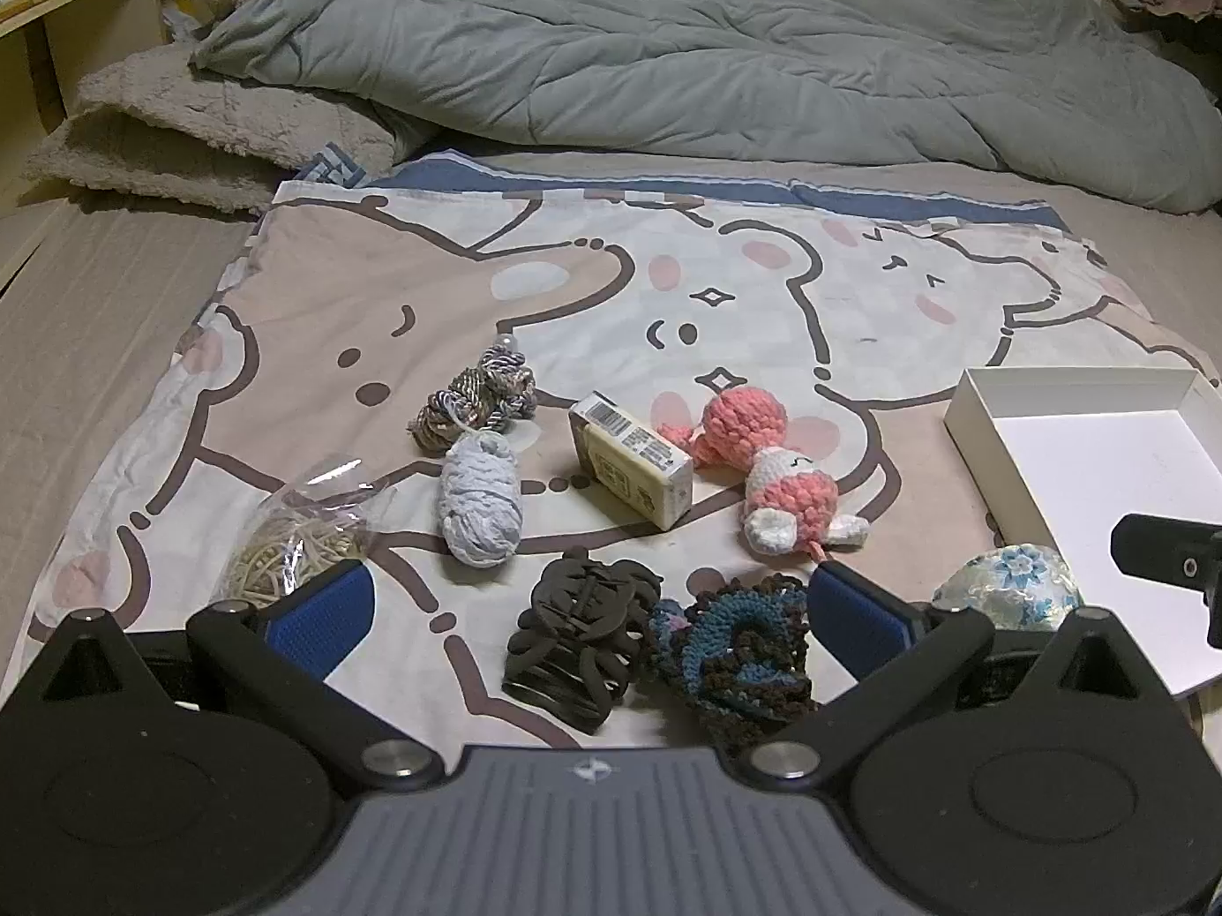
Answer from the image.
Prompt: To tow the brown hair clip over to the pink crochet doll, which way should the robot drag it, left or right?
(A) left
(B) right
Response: (B)

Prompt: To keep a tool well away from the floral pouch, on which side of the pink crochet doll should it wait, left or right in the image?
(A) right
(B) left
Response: (B)

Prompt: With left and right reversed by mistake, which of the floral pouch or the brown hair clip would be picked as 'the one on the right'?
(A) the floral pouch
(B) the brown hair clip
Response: (B)

